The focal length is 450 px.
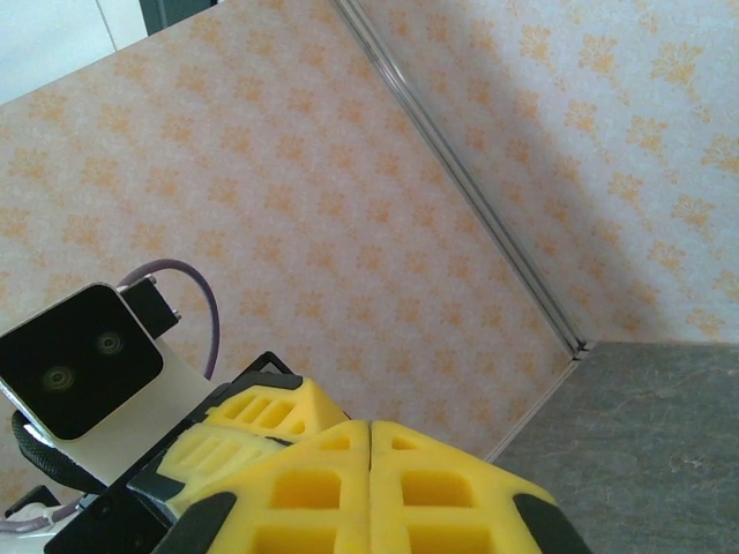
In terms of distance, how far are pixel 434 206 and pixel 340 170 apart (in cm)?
20.1

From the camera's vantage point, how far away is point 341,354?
2.649 feet

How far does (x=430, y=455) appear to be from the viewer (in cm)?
7.5

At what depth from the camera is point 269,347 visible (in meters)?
0.768

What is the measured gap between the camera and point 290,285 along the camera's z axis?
0.789 metres

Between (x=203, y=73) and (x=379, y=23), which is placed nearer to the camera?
(x=203, y=73)

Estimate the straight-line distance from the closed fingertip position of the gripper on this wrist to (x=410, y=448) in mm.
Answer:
16

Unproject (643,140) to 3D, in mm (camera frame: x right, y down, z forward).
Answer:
(358, -177, 594)

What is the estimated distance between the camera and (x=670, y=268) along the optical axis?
68.2cm

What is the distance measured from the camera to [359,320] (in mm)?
825

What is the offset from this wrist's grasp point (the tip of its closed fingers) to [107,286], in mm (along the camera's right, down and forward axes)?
(-94, -30, 63)

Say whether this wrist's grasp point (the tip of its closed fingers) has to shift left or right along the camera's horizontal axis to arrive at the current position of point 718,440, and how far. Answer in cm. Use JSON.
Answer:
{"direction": "right", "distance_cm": 42.1}

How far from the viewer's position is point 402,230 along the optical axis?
2.853 ft

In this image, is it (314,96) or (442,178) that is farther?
(442,178)

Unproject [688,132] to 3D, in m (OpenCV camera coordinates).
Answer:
(0.383, -0.172, 0.544)

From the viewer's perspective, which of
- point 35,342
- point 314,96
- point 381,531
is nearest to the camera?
point 381,531

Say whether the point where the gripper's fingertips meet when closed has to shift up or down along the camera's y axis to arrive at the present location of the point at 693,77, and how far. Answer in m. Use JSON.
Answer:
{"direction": "up", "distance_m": 0.256}

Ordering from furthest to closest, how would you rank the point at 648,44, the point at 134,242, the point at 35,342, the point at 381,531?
the point at 134,242, the point at 648,44, the point at 35,342, the point at 381,531

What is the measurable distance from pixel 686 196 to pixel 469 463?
2.205 feet

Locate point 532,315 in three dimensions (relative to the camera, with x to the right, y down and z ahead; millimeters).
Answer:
(334, 89, 948)

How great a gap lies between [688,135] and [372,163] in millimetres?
502

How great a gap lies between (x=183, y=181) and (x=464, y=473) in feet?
2.549

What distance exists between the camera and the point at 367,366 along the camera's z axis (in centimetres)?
82.2

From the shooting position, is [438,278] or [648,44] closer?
[648,44]

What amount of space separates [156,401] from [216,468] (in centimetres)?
6.1

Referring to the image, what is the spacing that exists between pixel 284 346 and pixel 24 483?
409mm

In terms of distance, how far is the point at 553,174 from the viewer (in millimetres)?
749
